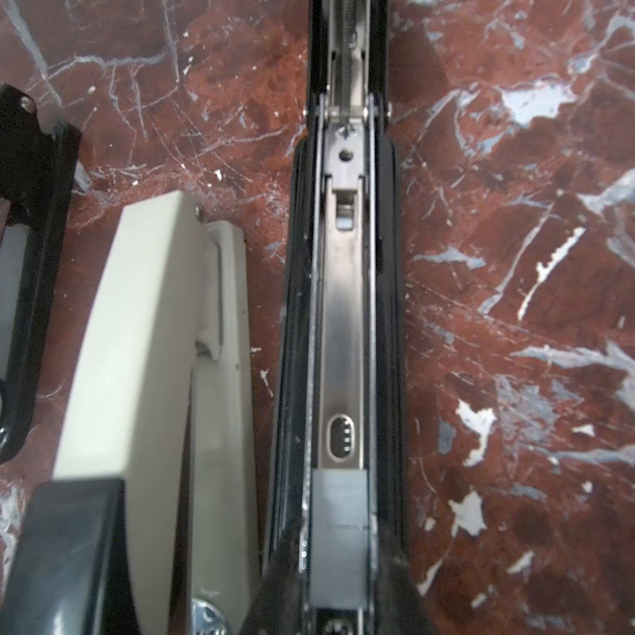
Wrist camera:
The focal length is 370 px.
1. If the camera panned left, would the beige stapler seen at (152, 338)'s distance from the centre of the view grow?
no
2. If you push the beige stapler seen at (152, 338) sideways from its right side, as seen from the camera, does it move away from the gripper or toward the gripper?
away from the gripper
